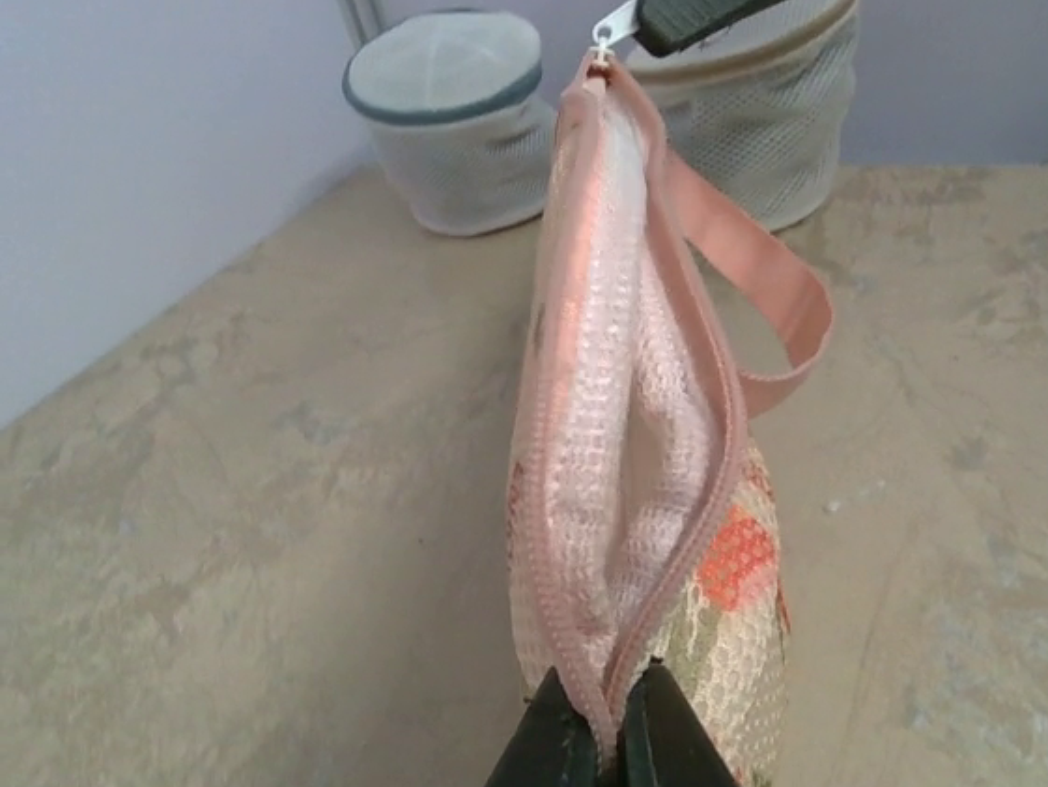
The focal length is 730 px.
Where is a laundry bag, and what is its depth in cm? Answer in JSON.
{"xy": [441, 88], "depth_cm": 51.5}
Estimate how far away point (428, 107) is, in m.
0.511
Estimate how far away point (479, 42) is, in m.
0.534
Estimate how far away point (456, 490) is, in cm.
38.7
